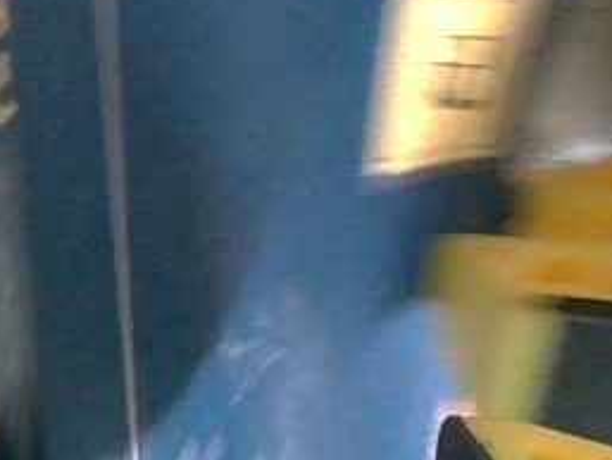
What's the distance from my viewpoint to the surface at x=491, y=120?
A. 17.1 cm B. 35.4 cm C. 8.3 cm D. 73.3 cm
A. 17.1 cm
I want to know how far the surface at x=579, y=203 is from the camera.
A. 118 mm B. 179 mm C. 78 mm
B. 179 mm
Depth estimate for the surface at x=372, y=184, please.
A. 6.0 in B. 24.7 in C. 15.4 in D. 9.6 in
A. 6.0 in
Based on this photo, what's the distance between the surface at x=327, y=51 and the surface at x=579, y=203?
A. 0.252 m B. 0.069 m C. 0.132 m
B. 0.069 m
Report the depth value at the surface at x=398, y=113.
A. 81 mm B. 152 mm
B. 152 mm
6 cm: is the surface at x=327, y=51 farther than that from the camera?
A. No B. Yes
B. Yes
